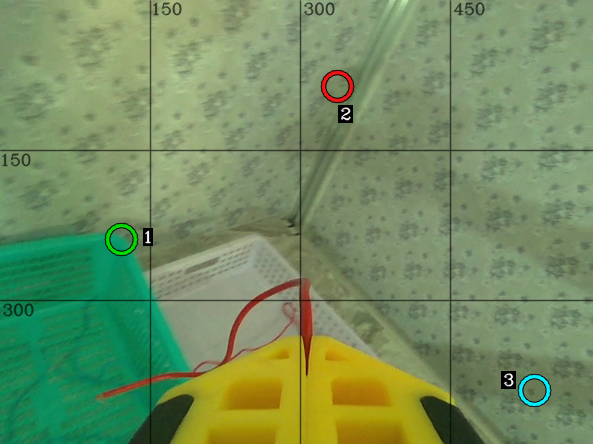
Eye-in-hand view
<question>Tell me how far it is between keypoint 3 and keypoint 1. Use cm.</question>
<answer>73.2</answer>
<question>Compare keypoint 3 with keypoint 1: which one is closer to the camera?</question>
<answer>keypoint 1</answer>
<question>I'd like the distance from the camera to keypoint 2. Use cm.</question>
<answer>71.5</answer>
